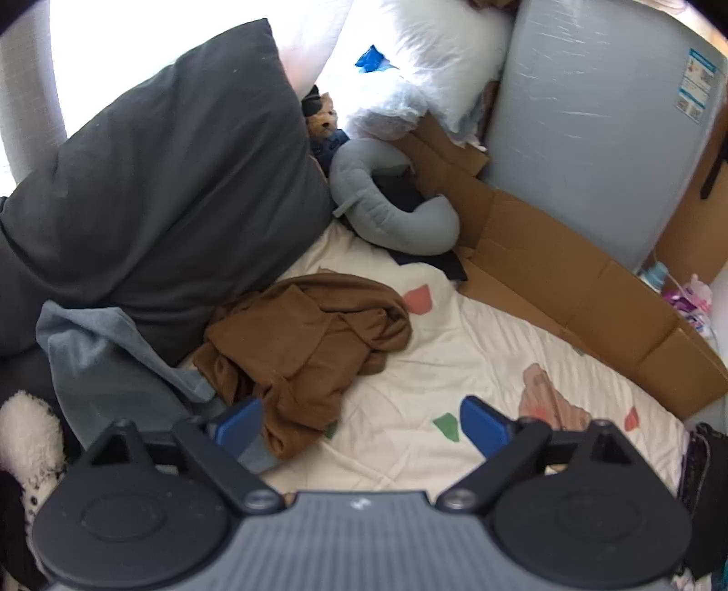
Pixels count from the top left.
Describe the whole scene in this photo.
A gripper with two dark arms and blue tips reaches over a bed with a cream printed cover. Brown and blue-grey cloths lie crumpled on the bed, with a large dark grey pillow on the left and a grey neck pillow at the back. Brown cardboard and a big item wrapped in clear plastic stand along the far right side.
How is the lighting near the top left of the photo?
Very bright and overexposed
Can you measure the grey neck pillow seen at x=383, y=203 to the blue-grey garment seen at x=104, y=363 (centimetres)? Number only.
50.6
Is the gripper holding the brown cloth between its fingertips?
No, nothing is held between the fingertips.
